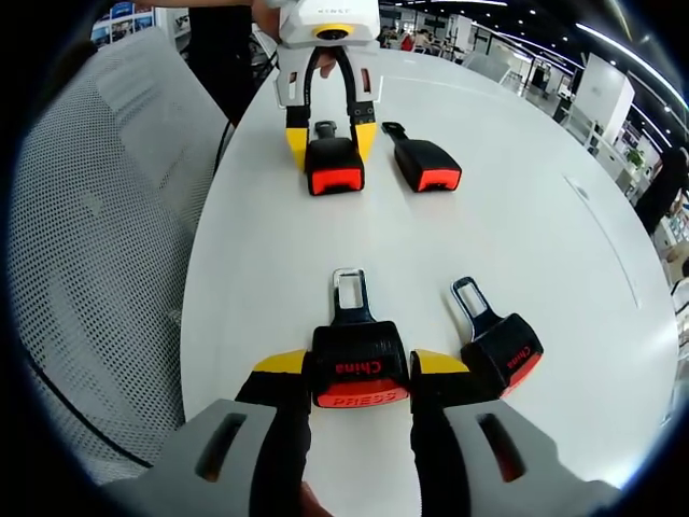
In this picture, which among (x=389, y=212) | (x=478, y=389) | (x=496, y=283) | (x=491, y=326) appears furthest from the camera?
(x=389, y=212)

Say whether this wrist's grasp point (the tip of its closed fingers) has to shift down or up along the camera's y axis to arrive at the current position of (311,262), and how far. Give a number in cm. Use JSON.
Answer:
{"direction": "up", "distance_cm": 5.9}

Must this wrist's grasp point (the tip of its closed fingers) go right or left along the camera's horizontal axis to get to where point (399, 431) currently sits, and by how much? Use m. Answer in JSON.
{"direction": "right", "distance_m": 0.024}

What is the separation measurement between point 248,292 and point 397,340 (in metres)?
0.108

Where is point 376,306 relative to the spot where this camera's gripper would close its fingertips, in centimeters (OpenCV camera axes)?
(1.2, -2.9, 2.7)

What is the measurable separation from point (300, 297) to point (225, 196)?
14.5 centimetres

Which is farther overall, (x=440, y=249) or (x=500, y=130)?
(x=500, y=130)

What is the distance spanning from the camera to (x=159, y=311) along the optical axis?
0.132 metres

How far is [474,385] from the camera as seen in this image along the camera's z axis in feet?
0.229

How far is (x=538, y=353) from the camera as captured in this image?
99mm

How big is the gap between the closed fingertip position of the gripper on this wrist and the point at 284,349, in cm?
4.8

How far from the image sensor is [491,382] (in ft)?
0.335

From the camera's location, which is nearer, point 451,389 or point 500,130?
point 451,389

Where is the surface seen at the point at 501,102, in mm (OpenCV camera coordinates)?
(464, -486, 476)

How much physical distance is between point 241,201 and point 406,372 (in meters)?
0.203

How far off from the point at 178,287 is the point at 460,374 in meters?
0.221

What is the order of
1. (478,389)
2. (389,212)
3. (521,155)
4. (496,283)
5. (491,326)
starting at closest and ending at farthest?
(478,389)
(491,326)
(496,283)
(389,212)
(521,155)

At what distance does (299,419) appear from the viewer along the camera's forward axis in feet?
0.210

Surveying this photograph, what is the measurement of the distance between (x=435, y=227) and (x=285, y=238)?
0.129 m

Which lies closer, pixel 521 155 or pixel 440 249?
pixel 440 249

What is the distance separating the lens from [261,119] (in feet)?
1.016

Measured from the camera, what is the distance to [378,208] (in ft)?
0.663

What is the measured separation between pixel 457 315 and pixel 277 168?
0.750 ft

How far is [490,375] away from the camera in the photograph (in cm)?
10.3

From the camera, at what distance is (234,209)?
0.646ft

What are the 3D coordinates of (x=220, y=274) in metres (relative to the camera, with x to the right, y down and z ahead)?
(-0.105, 0.013, 0.159)

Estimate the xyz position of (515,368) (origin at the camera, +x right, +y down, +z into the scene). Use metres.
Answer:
(0.095, 0.065, 0.097)
